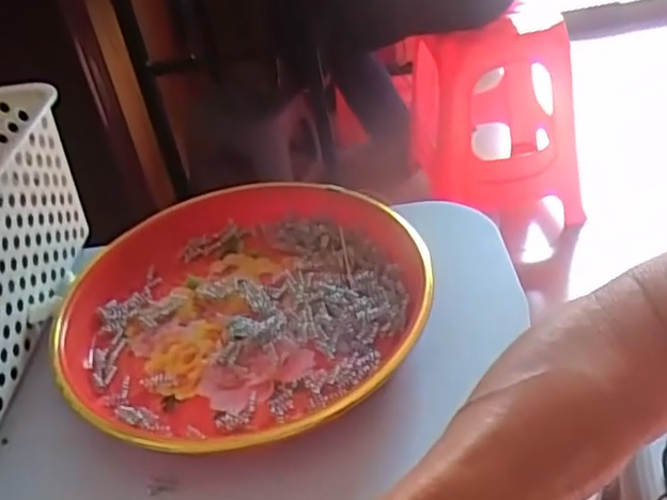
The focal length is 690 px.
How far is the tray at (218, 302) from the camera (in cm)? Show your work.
Opposite edges: (50, 351), (434, 273)
True span ≈ 23.6 cm
Apparent span = √((434 − 50)² + (351 − 273)²) = 392 px
Distance = focal length × true span ÷ apparent span = 690 × 23.6 ÷ 392 = 41.5 cm
